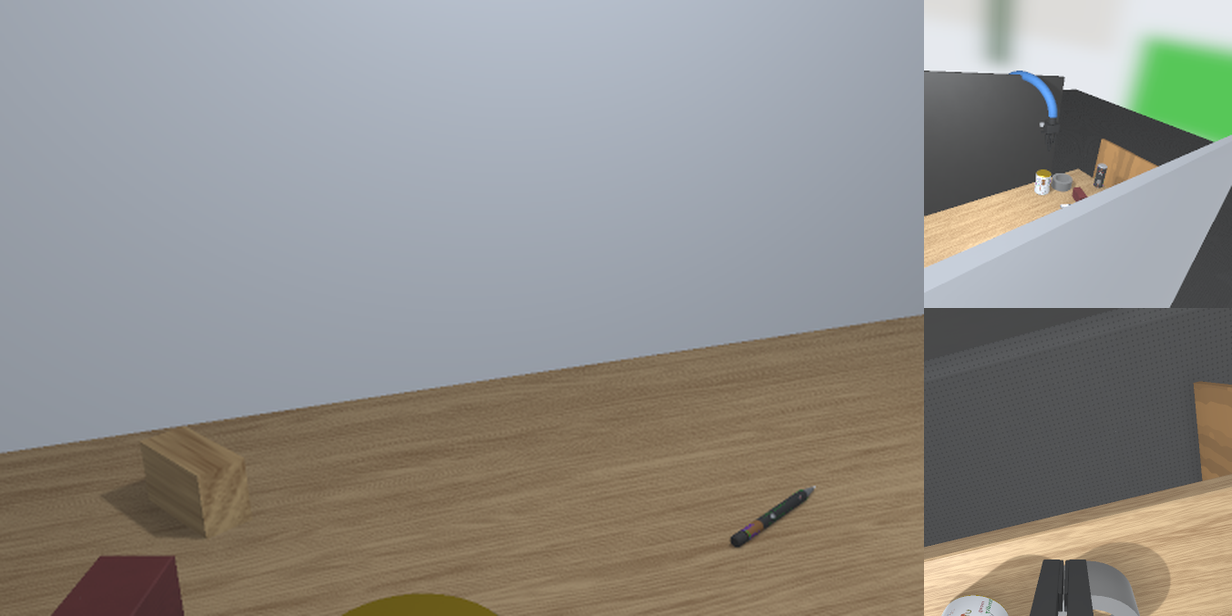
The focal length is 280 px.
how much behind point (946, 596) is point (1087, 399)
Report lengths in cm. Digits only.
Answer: 55.9
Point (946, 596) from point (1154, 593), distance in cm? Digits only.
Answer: 23.2
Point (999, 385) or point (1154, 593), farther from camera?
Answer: point (999, 385)
